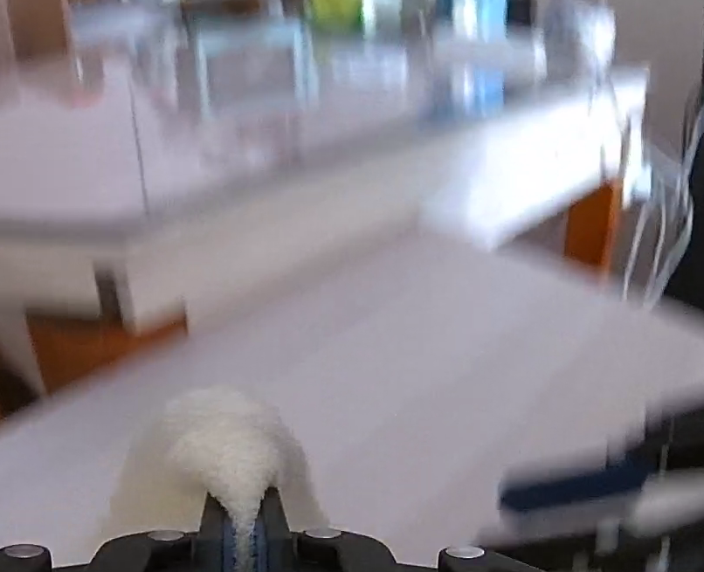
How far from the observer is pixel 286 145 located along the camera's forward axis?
18.28 inches

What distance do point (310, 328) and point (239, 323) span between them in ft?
0.15

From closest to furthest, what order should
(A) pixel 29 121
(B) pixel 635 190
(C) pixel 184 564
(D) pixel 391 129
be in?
1. (C) pixel 184 564
2. (D) pixel 391 129
3. (A) pixel 29 121
4. (B) pixel 635 190

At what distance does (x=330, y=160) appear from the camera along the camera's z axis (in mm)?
439

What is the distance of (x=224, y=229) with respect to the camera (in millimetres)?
386

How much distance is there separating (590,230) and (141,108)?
787 mm

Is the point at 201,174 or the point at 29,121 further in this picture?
the point at 29,121

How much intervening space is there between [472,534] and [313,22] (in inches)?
38.54

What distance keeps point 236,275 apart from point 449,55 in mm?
558

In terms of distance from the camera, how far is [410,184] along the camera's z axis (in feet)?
1.72

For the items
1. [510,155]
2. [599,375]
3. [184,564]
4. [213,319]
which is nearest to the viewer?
[184,564]

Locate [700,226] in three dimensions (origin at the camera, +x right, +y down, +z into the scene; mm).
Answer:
(630, -117, 1054)

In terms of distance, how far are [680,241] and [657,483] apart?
0.94 metres

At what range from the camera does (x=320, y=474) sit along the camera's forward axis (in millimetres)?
306

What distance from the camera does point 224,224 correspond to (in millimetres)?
384

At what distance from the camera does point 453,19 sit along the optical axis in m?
0.87

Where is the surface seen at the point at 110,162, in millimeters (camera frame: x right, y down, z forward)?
(-168, -90, 436)

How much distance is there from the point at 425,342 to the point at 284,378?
0.308 feet

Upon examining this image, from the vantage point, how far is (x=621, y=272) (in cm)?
112.6

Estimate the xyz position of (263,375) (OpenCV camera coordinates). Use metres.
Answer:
(-0.051, 0.052, 0.376)

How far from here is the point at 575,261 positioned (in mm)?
1123

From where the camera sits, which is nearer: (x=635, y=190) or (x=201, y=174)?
(x=201, y=174)

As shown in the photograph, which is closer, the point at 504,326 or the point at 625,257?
the point at 504,326
